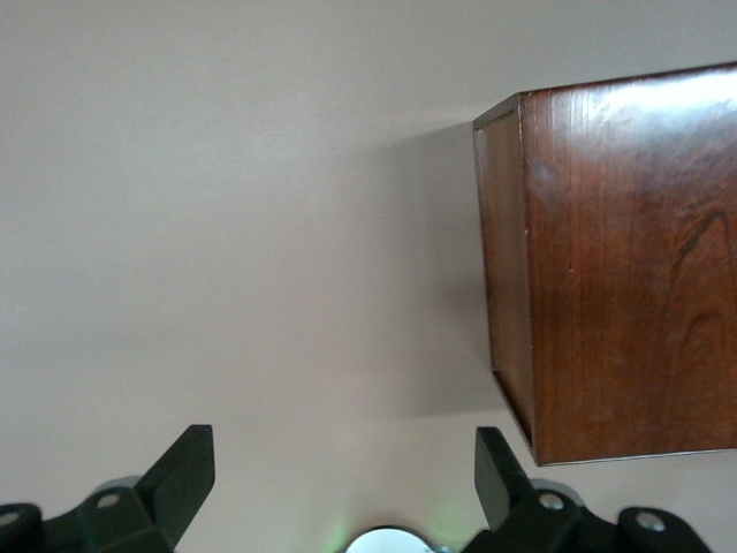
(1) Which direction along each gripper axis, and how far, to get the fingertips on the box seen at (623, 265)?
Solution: You'd move 22.6 centimeters to the right, 5.7 centimeters up and 22.3 centimeters forward.
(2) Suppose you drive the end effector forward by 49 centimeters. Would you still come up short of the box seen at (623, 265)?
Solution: Nope
